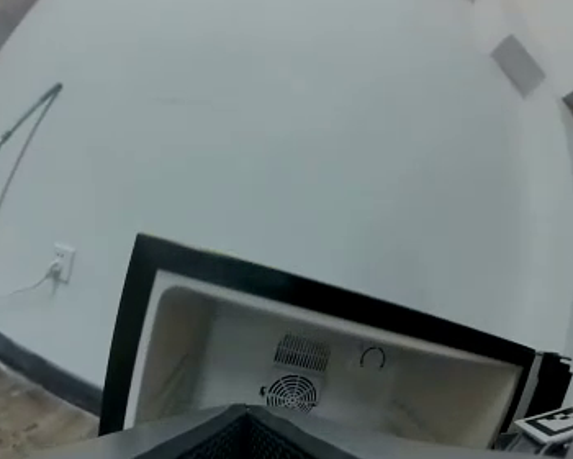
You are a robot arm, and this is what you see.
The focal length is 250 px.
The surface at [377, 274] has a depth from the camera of 22.0 inches.
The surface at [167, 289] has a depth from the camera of 5.8 inches.
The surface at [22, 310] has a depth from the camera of 16.7 inches.
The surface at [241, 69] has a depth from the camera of 25.9 inches.
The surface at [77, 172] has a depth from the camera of 21.1 inches.
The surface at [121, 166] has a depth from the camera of 21.8 inches.
